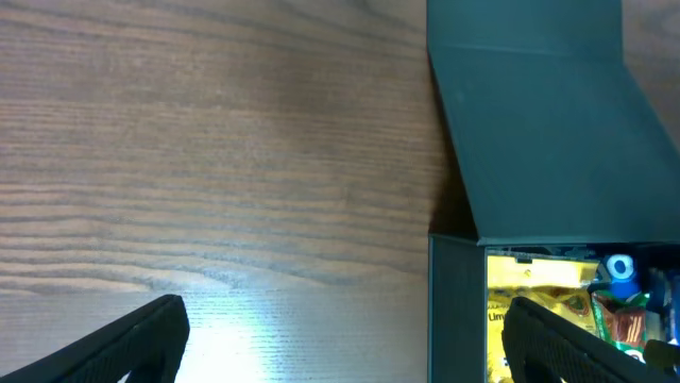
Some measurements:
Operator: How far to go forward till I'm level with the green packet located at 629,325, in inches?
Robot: 4.0 inches
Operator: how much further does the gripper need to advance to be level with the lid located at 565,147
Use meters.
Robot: 0.182 meters
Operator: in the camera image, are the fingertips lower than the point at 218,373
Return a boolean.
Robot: false
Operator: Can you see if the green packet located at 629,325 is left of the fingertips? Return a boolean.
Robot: false
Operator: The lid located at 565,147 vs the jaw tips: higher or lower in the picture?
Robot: higher
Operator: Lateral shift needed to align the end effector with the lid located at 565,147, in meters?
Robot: right: 0.172 meters
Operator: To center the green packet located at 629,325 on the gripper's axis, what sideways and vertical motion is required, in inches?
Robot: right: 7.8 inches and down: 4.5 inches
